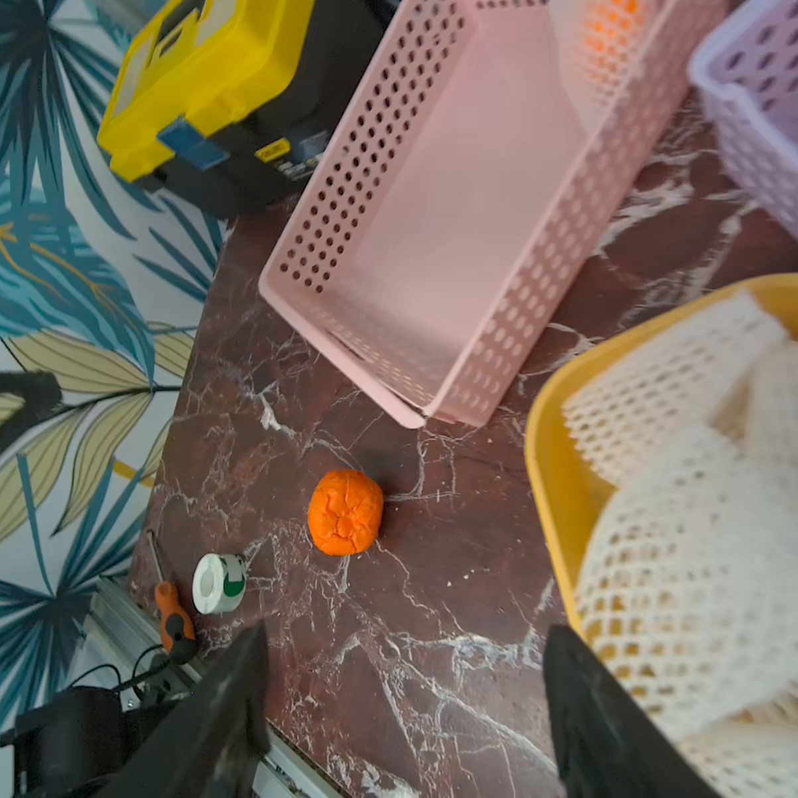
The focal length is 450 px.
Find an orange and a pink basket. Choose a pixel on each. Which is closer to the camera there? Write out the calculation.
Orange: pixel (345, 508), depth ~ 35.0 cm
Pink basket: pixel (514, 106), depth ~ 40.1 cm
Depths: 35.0 < 40.1
Closer to the camera: orange
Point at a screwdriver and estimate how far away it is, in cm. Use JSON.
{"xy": [177, 624], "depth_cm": 48.2}
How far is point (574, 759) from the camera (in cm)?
8.1
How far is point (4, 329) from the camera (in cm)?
55.5
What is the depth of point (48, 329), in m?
0.589
